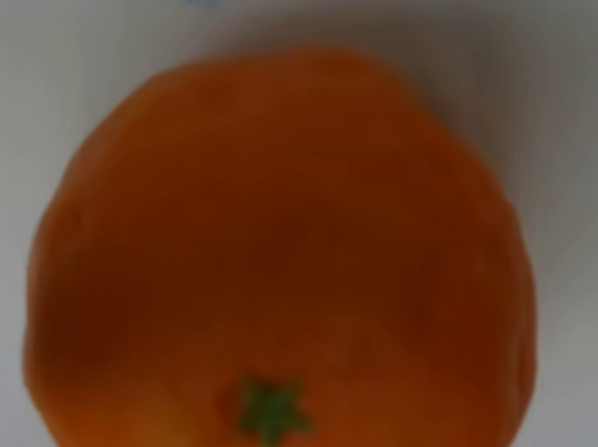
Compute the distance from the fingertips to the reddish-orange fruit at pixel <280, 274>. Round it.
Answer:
Looks like 1 centimeter.
